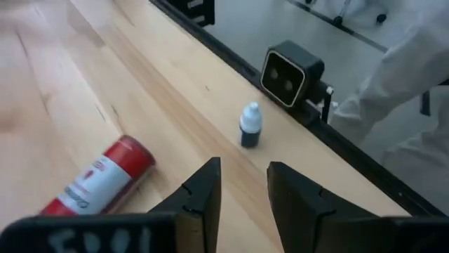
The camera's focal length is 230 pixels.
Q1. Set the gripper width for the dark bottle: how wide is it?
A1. 18 millimeters.

